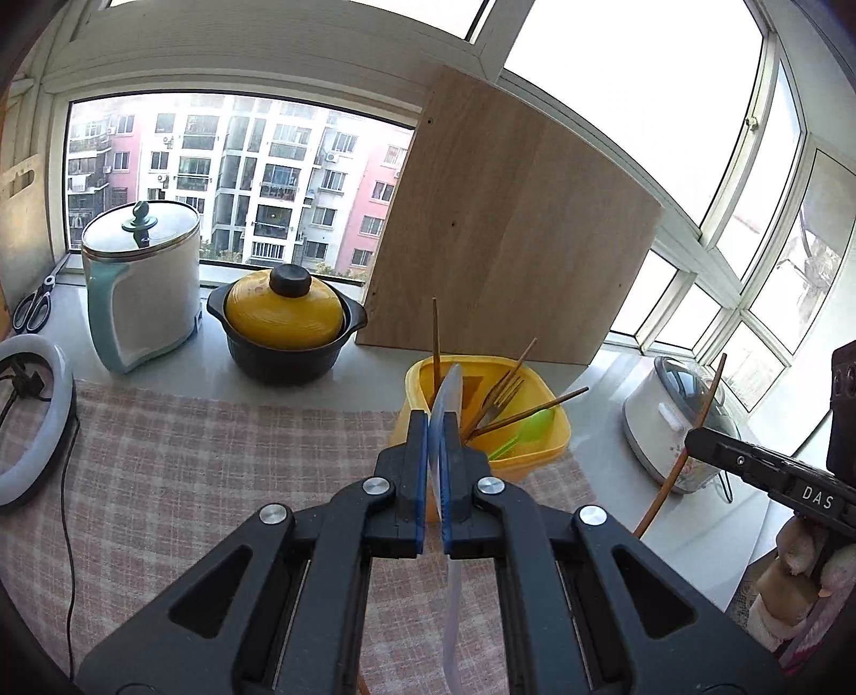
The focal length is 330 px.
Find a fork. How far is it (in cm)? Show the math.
Location: (509, 392)
Opposite edges: (482, 426), (521, 377)
Span in pixels = √((521 - 482)² + (426 - 377)²) = 63 px
True span ≈ 6.4 cm
Distance = focal length × true span / span in pixels = 330 × 6.4 / 63 = 33.5 cm
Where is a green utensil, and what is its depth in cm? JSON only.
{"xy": [536, 425], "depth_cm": 29.2}
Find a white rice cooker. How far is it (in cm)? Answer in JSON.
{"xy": [661, 411], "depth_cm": 43.6}
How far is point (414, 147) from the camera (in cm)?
35.8
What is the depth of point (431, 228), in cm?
42.7
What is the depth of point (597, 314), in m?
0.638
